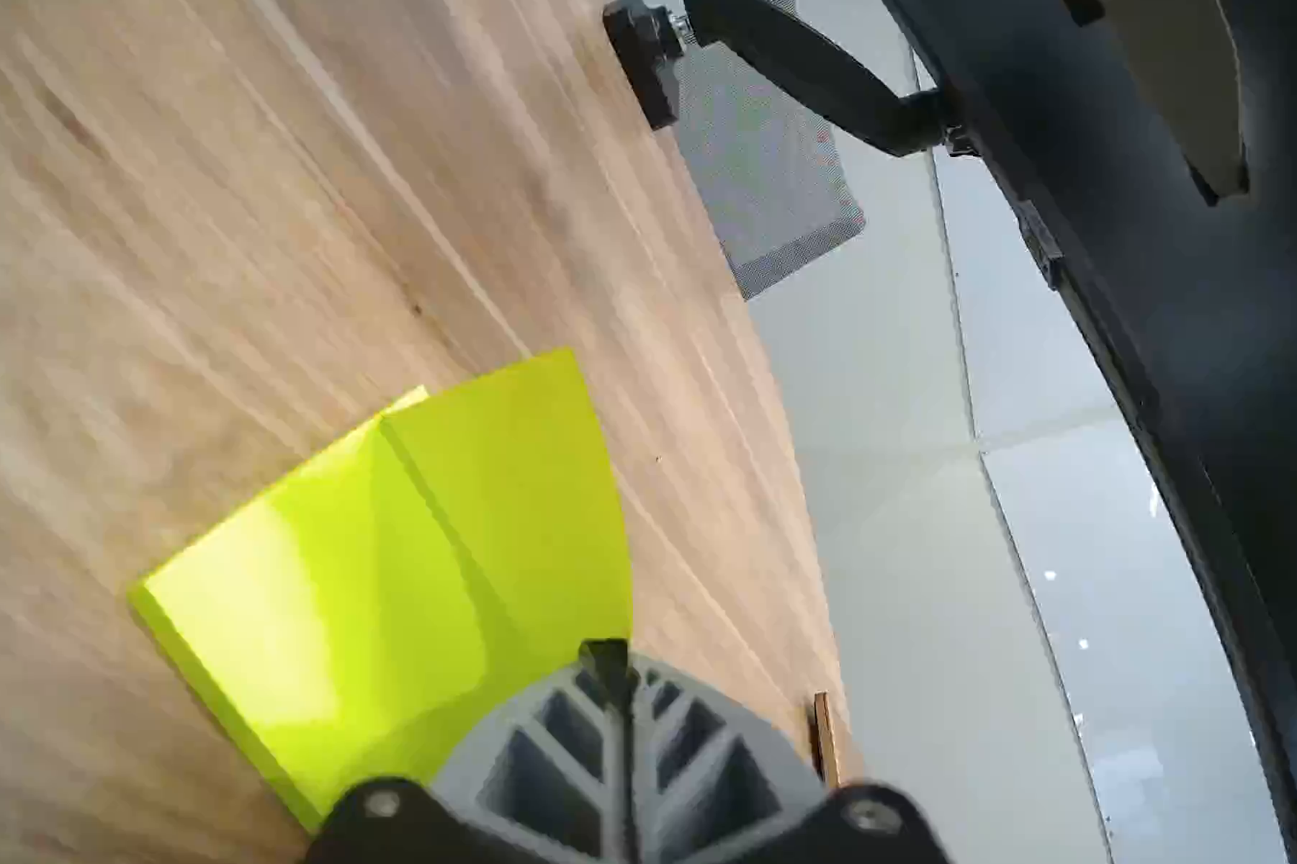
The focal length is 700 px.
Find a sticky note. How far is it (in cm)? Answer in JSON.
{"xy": [512, 494], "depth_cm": 13.0}
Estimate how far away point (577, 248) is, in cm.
29.8
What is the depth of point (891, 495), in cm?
291.8
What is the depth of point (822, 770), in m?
0.47
